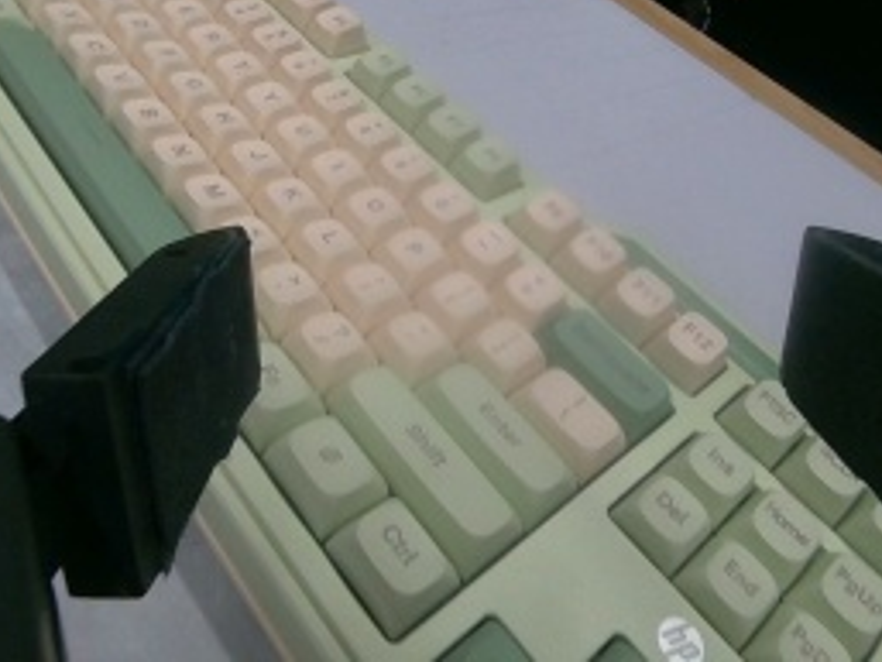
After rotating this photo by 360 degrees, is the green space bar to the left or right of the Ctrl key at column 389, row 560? Left.
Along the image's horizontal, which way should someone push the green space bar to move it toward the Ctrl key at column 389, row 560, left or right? Right.
